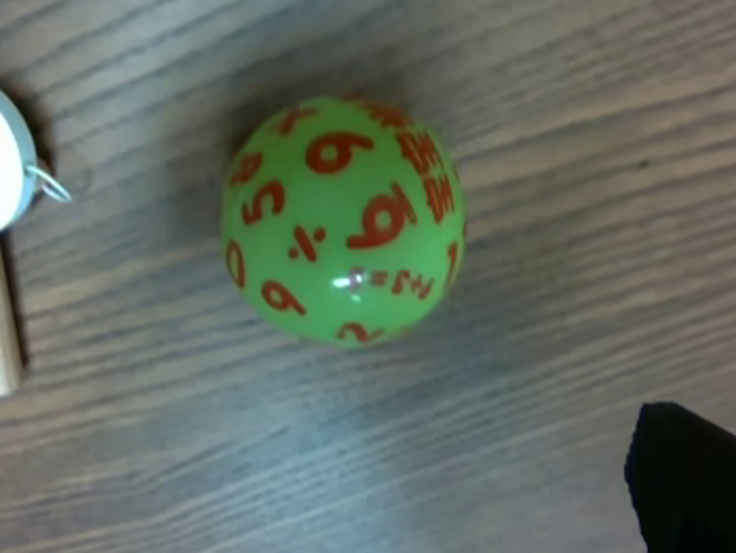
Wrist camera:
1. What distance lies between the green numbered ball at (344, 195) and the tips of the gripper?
69mm.
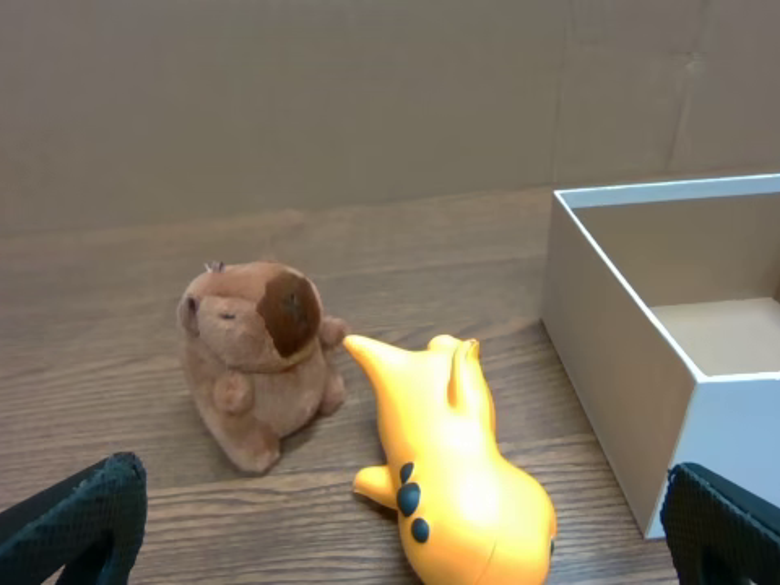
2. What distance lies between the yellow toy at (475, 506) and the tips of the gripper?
118mm.
